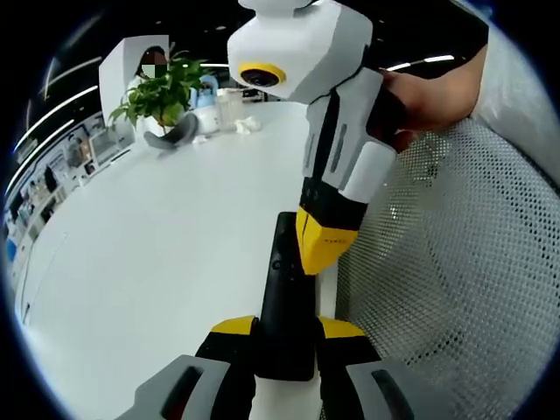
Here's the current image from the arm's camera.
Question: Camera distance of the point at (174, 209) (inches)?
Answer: 8.8 in

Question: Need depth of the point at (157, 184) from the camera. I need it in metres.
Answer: 0.284 m

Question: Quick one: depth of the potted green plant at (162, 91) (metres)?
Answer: 0.338 m

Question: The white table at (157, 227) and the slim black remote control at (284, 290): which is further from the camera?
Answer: the white table

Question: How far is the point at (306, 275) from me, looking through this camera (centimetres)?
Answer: 12.4 cm

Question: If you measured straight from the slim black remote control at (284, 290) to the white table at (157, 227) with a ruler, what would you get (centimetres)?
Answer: 19.1 cm

